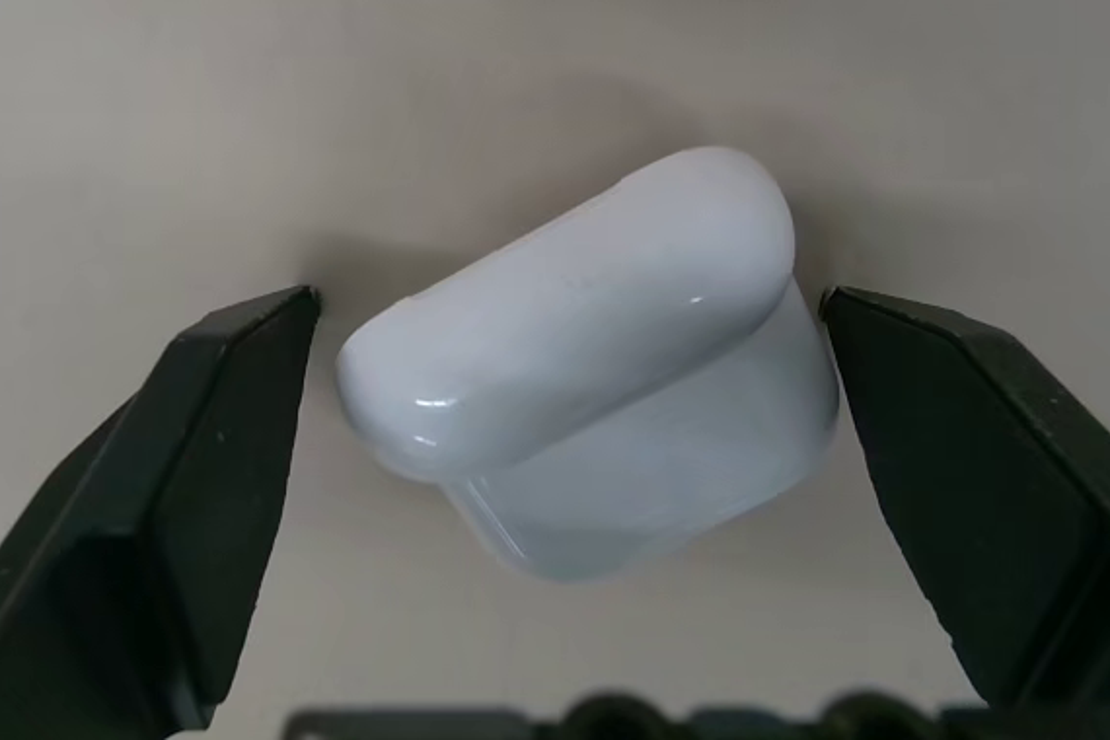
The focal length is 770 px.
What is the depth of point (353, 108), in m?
0.10
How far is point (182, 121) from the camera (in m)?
0.10
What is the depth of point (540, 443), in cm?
8.4
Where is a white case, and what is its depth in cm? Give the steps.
Position in the image: (655, 431)
Edge pixels: (435, 483), (795, 285)
Apparent span = sqrt((795 - 435)^2 + (483 - 285)^2) = 411 px
Physical span ≈ 4.7 cm
Depth = focal length * physical span / apparent span = 770 * 4.7 / 411 = 8.8 cm
